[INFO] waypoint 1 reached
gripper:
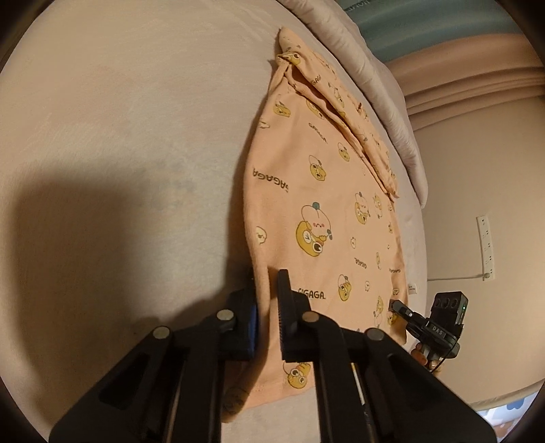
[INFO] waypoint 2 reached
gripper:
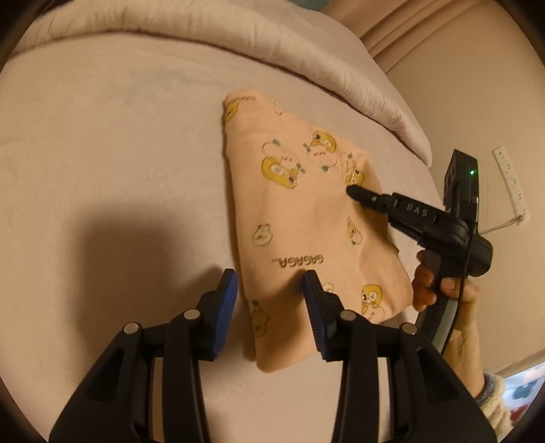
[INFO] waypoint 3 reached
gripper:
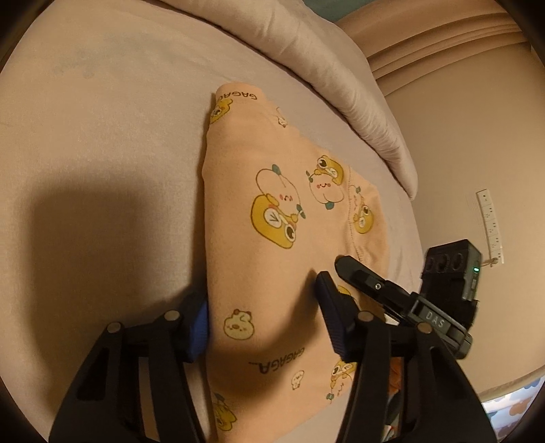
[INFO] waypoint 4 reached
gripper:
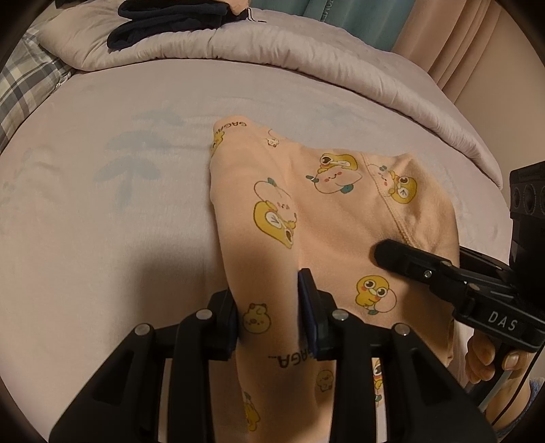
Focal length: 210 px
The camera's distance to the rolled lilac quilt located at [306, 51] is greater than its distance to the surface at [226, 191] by 6.0 inches.
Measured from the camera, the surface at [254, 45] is 10.0 inches away.
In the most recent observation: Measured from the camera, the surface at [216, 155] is 5.3 inches away.
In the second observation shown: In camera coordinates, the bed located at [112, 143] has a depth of 4.5 inches.
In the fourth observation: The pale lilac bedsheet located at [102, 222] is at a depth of 4.4 inches.
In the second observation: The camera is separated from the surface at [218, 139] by 6.4 inches.
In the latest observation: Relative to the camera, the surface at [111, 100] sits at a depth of 6.5 inches.
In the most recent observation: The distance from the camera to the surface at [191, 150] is 6.3 inches.
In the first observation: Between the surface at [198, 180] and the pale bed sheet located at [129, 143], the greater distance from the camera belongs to the surface at [198, 180].
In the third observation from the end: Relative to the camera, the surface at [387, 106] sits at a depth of 16.2 inches.
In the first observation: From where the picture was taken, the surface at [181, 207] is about 4.1 inches away.
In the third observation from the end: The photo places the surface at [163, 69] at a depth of 6.2 inches.
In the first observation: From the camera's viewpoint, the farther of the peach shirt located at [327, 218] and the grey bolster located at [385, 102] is the grey bolster.
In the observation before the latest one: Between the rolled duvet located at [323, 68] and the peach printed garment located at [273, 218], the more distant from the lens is the rolled duvet.
